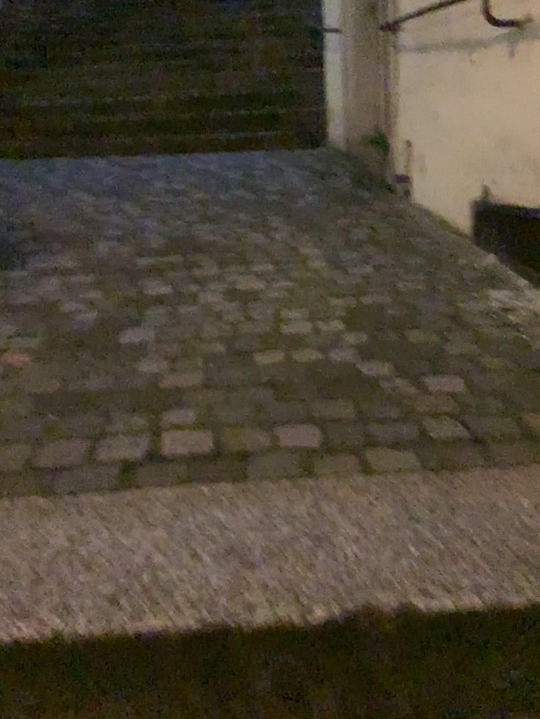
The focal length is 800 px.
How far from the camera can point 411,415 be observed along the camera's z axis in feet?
5.04

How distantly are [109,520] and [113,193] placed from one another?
3.31m

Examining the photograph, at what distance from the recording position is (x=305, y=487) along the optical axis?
132cm

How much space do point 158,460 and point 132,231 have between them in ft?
6.85

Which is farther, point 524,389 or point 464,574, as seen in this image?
point 524,389

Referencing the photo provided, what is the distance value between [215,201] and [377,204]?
0.80 m

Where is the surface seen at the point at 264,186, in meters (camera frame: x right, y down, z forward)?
(-0.03, -0.94, 4.31)

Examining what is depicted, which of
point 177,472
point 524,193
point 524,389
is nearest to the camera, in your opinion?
point 177,472

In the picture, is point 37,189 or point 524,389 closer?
point 524,389

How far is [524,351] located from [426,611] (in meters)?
1.00

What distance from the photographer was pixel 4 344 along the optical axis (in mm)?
2051

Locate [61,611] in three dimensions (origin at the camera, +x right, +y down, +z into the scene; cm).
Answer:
(-26, 32, 103)

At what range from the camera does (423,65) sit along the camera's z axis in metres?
3.31

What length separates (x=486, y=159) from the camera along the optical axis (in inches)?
102

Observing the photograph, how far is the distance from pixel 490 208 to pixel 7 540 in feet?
6.35

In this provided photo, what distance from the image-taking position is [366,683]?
1.02 m

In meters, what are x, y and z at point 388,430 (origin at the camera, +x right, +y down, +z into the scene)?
(0.22, 0.13, 1.48)

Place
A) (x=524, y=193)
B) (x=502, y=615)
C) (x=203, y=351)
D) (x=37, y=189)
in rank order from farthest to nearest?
(x=37, y=189), (x=524, y=193), (x=203, y=351), (x=502, y=615)

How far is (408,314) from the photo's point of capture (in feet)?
7.03

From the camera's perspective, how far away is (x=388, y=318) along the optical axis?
83.3 inches

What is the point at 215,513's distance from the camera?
125cm

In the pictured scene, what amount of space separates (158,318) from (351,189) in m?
2.25

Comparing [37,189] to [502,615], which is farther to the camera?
[37,189]
